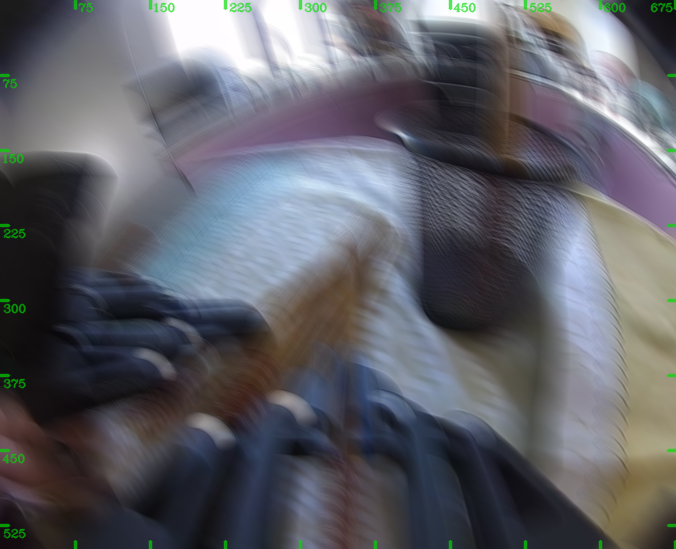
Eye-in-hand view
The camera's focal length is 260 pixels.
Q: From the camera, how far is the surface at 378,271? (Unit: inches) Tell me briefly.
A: Depth: 6.7 inches.
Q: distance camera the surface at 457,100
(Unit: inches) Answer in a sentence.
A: I'd say 60.6 inches.
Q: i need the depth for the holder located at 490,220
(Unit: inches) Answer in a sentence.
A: The depth is 3.0 inches.
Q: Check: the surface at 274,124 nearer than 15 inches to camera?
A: No.
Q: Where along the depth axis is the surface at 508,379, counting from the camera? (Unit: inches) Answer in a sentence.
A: That's 4.2 inches.
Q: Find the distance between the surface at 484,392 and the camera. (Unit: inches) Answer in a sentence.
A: It's 4.1 inches away.
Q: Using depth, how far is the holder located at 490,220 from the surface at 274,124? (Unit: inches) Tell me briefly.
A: Roughly 34.5 inches in a straight line.
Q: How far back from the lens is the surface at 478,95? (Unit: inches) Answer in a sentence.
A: I'd say 55.2 inches.
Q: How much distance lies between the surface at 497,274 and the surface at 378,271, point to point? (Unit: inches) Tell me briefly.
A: Estimated: 3.4 inches.
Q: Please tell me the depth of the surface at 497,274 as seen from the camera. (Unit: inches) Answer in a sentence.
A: The camera is 3.6 inches from the surface at 497,274.
